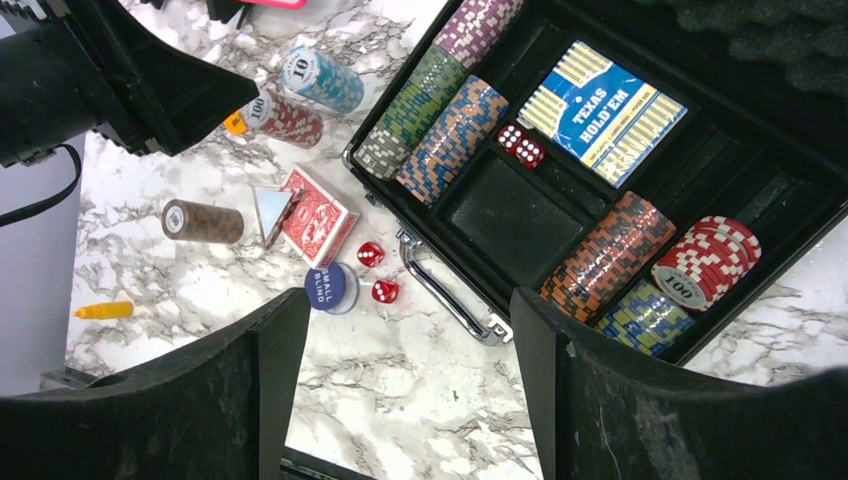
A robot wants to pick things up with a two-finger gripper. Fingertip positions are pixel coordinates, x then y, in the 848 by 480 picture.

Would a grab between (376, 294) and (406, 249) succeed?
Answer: No

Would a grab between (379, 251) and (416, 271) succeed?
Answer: No

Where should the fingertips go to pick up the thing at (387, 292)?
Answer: [[387, 268], [392, 315]]

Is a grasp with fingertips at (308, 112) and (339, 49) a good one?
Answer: Yes

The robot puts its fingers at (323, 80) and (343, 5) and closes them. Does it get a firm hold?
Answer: No

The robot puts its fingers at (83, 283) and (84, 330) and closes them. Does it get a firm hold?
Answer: No

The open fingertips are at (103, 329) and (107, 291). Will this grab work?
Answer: Yes

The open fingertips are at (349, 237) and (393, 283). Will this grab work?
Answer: No

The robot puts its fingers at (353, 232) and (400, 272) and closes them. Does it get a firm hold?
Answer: No

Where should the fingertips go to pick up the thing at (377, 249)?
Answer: [[357, 240], [391, 268]]

